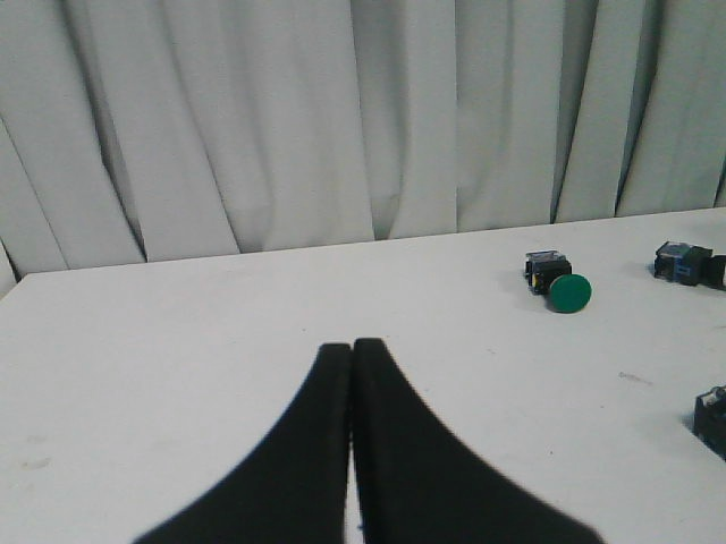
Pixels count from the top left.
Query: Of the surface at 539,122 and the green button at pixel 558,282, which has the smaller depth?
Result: The green button at pixel 558,282
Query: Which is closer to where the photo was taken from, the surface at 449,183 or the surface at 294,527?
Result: The surface at 294,527
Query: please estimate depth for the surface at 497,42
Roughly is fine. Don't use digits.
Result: Fifty-nine centimetres
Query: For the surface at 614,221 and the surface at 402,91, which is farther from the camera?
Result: The surface at 614,221
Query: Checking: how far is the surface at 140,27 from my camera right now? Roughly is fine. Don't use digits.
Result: Fifty-six centimetres
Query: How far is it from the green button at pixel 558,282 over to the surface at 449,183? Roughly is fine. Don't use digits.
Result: Twenty centimetres
